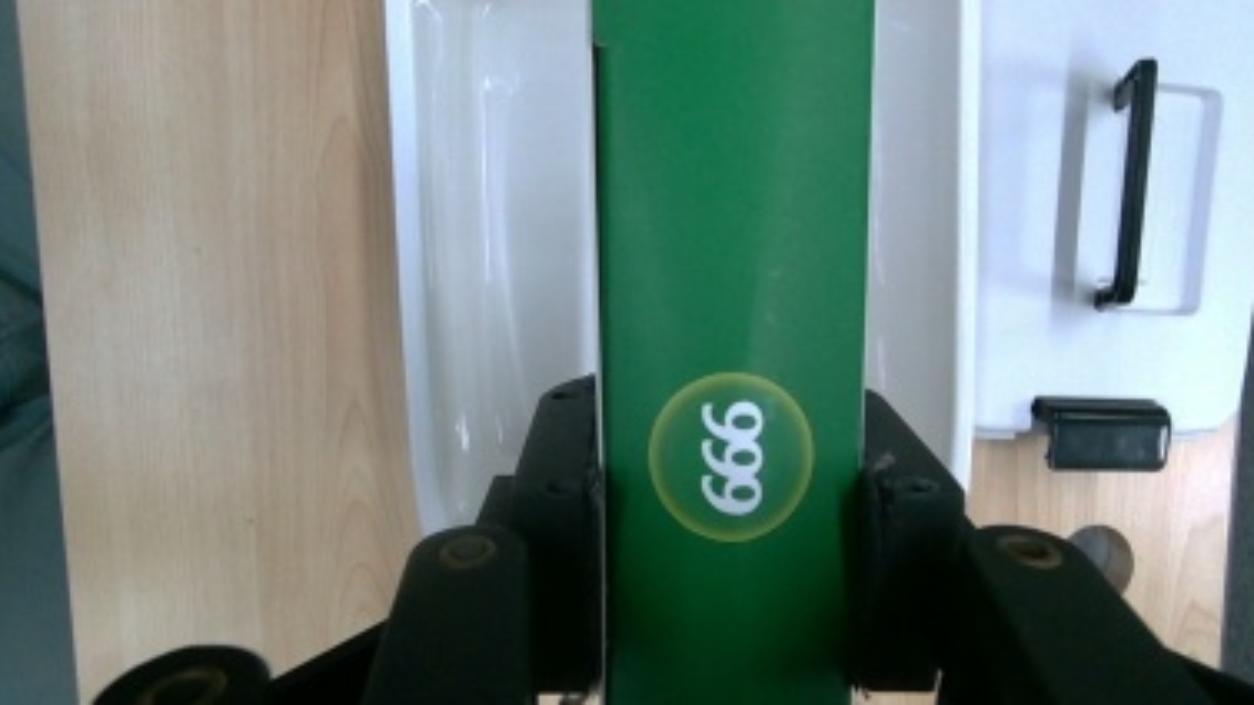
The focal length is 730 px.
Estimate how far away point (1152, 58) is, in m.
0.32
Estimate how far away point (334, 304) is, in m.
0.33
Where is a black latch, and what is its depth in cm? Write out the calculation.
Position in the image: (1112, 433)
Endpoints: (1100, 400), (1100, 470)
Span in pixels = 470 - 400 = 70 px
Physical span ≈ 3.4 cm
Distance from the camera = focal length · physical span / span in pixels = 730 · 3.4 / 70 = 35.5 cm
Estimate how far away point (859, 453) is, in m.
0.08
